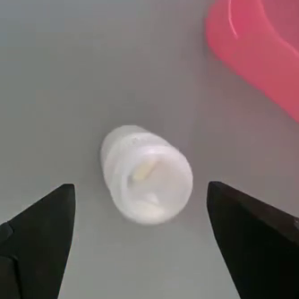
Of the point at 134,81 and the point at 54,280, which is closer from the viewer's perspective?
the point at 54,280

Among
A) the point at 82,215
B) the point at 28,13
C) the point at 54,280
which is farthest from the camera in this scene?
the point at 82,215

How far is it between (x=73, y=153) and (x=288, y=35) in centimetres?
12.8

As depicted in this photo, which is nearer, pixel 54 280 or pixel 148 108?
pixel 54 280

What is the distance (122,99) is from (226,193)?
0.078 m

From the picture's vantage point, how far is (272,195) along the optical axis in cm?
18.0

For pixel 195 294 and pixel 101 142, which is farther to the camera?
pixel 195 294

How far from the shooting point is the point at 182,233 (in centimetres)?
17.6

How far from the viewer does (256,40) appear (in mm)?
148

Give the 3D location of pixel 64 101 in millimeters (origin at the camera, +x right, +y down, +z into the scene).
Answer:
(-43, -25, 145)

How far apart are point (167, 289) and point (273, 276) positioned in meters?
0.126

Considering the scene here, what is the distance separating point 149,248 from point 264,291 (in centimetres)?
10.4

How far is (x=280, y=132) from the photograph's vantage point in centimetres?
17.1

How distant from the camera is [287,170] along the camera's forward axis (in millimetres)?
177

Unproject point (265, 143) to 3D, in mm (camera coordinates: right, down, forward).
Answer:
(65, -3, 171)

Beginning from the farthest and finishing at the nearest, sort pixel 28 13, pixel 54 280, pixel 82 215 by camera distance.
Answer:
pixel 82 215 > pixel 28 13 > pixel 54 280

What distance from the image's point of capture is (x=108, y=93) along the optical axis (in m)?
0.148

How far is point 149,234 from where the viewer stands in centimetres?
17.2

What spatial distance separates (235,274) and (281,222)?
26 mm

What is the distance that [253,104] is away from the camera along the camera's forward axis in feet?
0.537

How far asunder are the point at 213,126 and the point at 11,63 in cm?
11.0

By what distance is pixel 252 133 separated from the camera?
16.8cm

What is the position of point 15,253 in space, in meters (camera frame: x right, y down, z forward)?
(-0.027, 0.021, 0.057)
